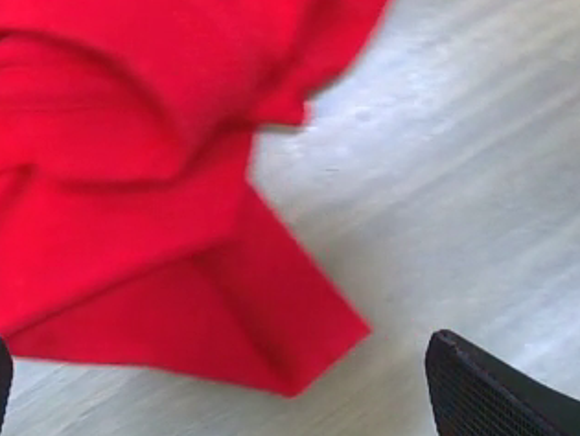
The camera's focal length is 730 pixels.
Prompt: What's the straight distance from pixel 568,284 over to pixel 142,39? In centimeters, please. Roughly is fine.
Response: Straight line: 13 cm.

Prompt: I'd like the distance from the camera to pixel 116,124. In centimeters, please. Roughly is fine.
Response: Its depth is about 18 cm.

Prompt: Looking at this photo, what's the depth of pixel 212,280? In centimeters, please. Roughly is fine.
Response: Approximately 20 cm.

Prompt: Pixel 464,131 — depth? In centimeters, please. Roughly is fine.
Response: Its depth is about 20 cm.

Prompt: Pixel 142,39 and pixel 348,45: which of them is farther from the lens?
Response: Pixel 348,45 lies farther out.

